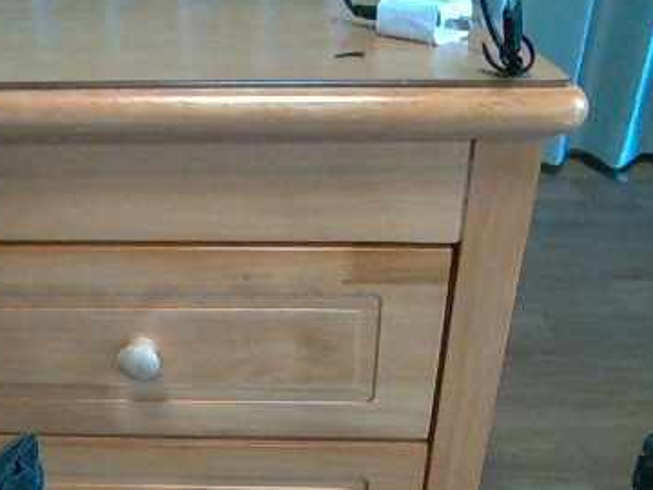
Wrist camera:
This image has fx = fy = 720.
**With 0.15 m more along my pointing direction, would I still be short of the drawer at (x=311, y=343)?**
Yes

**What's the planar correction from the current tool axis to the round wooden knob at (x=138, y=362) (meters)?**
Move the gripper 0.086 m to the left and 0.188 m down.

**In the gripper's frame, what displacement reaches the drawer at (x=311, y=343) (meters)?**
The hand-frame displacement from the fingertips to the drawer at (x=311, y=343) is 0.019 m to the right, 0.183 m down and 0.295 m forward.

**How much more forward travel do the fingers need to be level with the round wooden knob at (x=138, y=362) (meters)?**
0.282 m from the fingertips.

